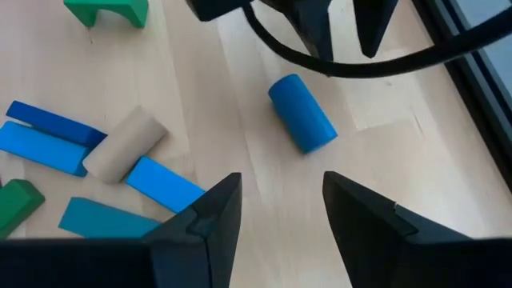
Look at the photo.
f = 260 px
1. what sideways move puts the gripper in line with the blue cylinder at [302, 114], in millimetres?
26 right
2. Determine the vertical component, in the gripper camera image, of the blue cylinder at [302, 114]'s offset from the gripper's pointing line. Answer in millimetres.
6 up
3. How far ahead, along the approach direction, is the blue cylinder at [302, 114] from the gripper fingers, in millimetres? Just the number.
105
